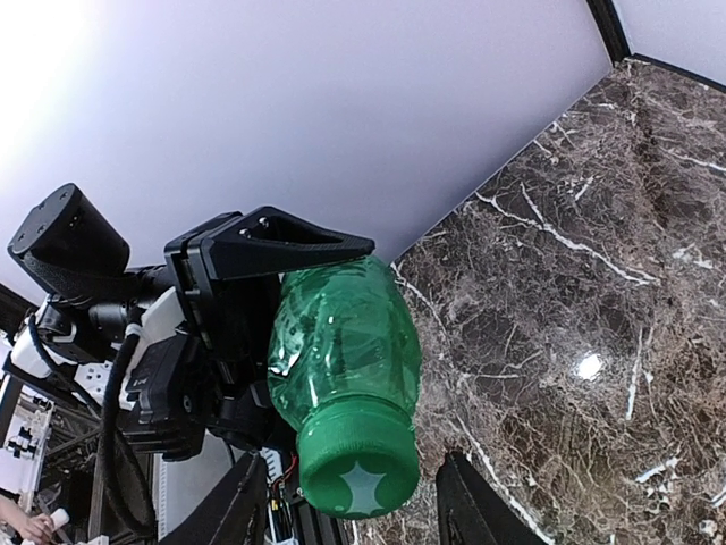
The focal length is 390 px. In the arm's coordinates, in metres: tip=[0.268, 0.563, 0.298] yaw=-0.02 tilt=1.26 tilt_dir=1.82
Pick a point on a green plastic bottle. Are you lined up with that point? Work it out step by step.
Green plastic bottle: pixel (344, 346)
Where the gripper would land if lowered vertically: (353, 471)
Offset right in the image ≈ -0.001 m
Offset up in the image ≈ 0.037 m
Image right, in the arm's axes = (cos(yaw), sin(yaw)) = (cos(-0.02), sin(-0.02)) = (1.000, -0.020)
Image up, in the arm's axes = (-sin(yaw), cos(yaw)) = (0.020, 1.000)
Move = offset right × image right + offset up × image up = -0.001 × (1.000, -0.020) + 0.037 × (0.020, 1.000) = (0.000, 0.037) m
Target = tip + move = (0.268, 0.563) + (0.000, 0.037) = (0.268, 0.600) m
Distance to move = √(0.000² + 0.037²) = 0.037 m
Lined up (within 0.02 m)? 0.037 ≥ 0.02, so no
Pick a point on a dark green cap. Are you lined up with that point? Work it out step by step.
Dark green cap: pixel (356, 445)
Where the gripper would land if lowered vertically: (353, 471)
Offset right in the image ≈ 0.013 m
Offset up in the image ≈ 0.001 m
Image right, in the arm's axes = (cos(yaw), sin(yaw)) = (cos(-0.02), sin(-0.02)) = (1.000, -0.020)
Image up, in the arm's axes = (-sin(yaw), cos(yaw)) = (0.020, 1.000)
Move = offset right × image right + offset up × image up = 0.013 × (1.000, -0.020) + 0.001 × (0.020, 1.000) = (0.013, 0.001) m
Target = tip + move = (0.268, 0.563) + (0.013, 0.001) = (0.281, 0.564) m
Distance to move = √(0.013² + 0.001²) = 0.013 m
Lined up (within 0.02 m)? 0.013 < 0.02, so yes
